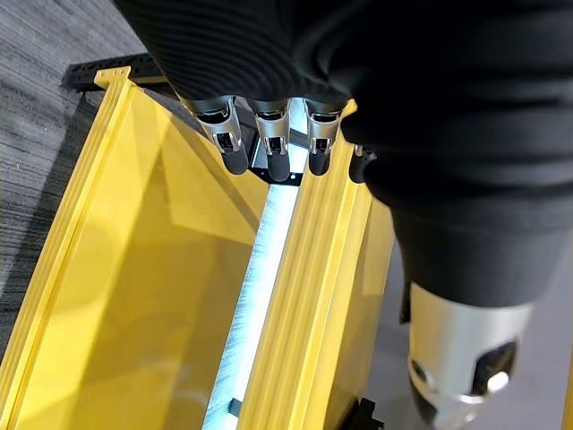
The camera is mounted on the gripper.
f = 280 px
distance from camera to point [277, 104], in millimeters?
around 120 millimeters
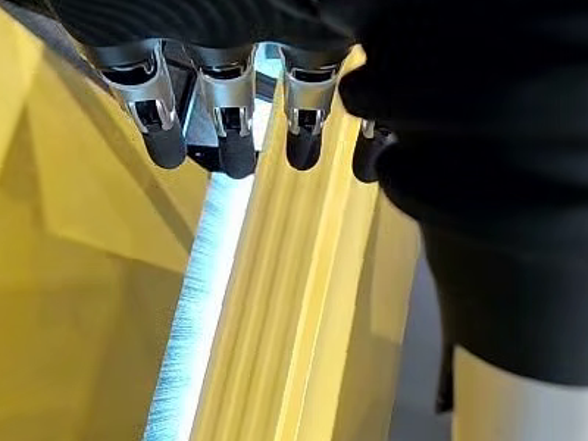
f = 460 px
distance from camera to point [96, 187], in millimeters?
around 488 millimeters
